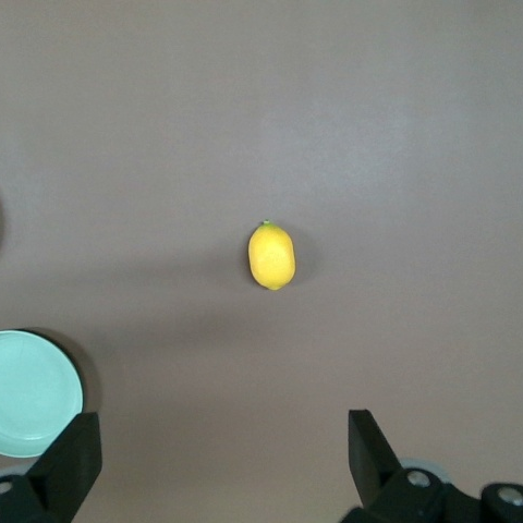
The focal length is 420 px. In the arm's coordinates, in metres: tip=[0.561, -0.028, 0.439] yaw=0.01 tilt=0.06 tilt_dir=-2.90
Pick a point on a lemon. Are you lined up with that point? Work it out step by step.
Lemon: at (270, 250)
Where the gripper would land: (260, 270)
Gap right in the image ≈ 0.013 m
Gap up in the image ≈ 0.027 m
Image right, in the arm's axes = (cos(yaw), sin(yaw)) = (cos(0.01), sin(0.01)) = (1.000, 0.010)
Image up, in the arm's axes = (-sin(yaw), cos(yaw)) = (-0.010, 1.000)
Move = gap right * image right + gap up * image up = 0.013 * (1.000, 0.010) + 0.027 * (-0.010, 1.000) = (0.013, 0.027) m
New position = tip + move = (0.561, -0.028) + (0.013, 0.027) = (0.574, -0.001) m
Distance to move = sqrt(0.013^2 + 0.027^2) = 0.030 m
Lined up (within 0.02 m)? 0.030 >= 0.02, so no
